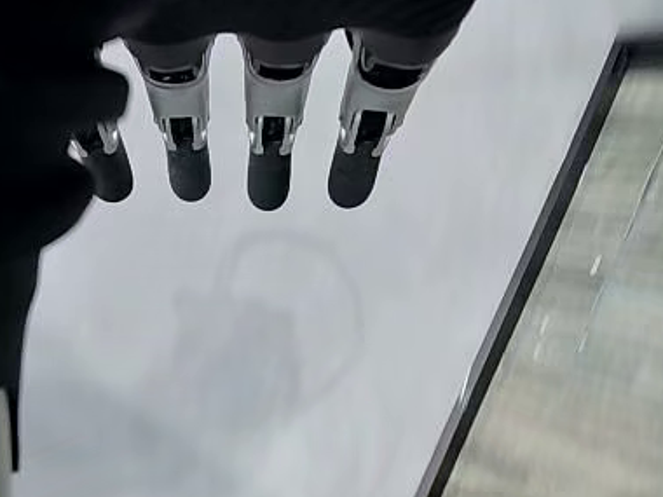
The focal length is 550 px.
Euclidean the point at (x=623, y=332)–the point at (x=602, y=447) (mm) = 135
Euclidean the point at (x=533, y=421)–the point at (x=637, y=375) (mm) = 120
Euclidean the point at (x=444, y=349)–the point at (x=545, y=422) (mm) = 195
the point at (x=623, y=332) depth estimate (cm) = 70.7
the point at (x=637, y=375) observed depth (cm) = 69.3
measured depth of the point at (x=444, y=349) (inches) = 23.7
